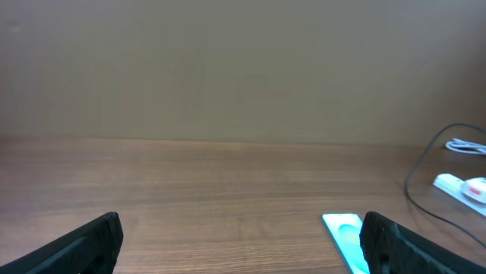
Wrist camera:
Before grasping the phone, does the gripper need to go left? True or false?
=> False
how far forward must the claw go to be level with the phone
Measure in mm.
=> 242 mm more.
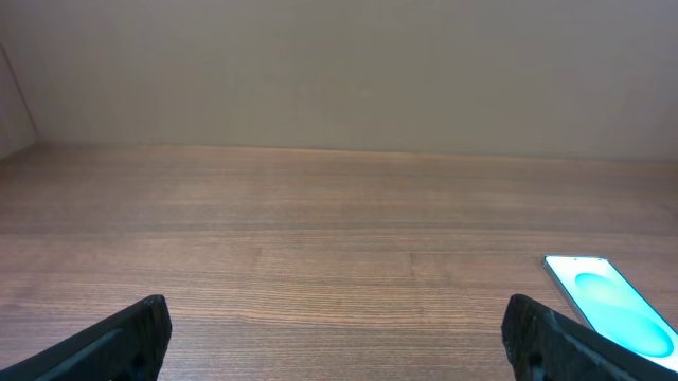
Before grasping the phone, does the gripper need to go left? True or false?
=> False
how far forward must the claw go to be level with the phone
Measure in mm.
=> 167 mm more.
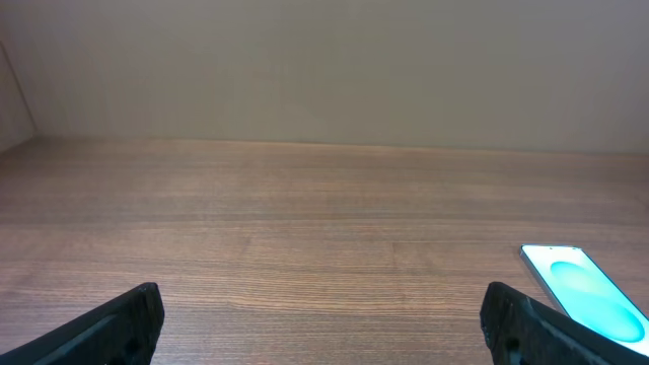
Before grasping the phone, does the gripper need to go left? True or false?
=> False
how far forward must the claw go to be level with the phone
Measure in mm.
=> 166 mm more.
